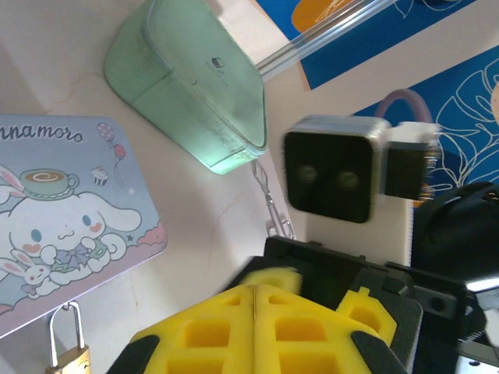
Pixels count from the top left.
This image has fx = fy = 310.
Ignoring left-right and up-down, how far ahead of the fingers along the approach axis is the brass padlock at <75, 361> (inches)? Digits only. 2.9
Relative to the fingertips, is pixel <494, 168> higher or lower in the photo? higher
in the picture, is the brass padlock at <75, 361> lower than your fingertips yes
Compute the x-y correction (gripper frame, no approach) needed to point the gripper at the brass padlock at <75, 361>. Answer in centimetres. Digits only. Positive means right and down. -13.3, 14.7
